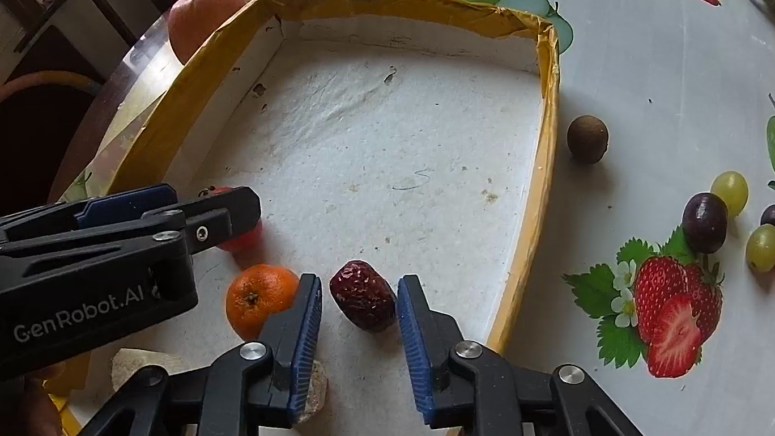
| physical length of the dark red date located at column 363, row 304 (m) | 0.03 |
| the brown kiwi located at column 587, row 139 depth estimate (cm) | 13 |
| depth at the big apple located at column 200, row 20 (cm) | 21 |
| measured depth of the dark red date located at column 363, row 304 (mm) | 125 |
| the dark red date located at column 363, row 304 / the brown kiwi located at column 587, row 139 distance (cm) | 12 |
